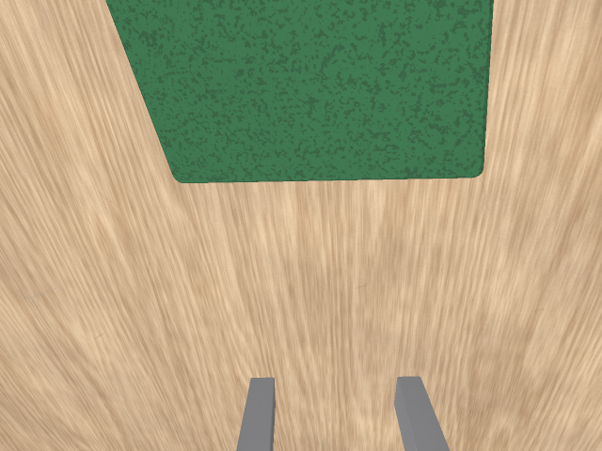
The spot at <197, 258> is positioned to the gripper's left.
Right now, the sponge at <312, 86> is 9.0cm from the gripper tips.
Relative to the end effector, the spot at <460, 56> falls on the right.
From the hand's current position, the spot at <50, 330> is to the left.
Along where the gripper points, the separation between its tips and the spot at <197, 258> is 11.4cm.
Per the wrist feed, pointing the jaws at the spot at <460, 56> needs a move up.
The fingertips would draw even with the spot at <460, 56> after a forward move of 3.6cm.
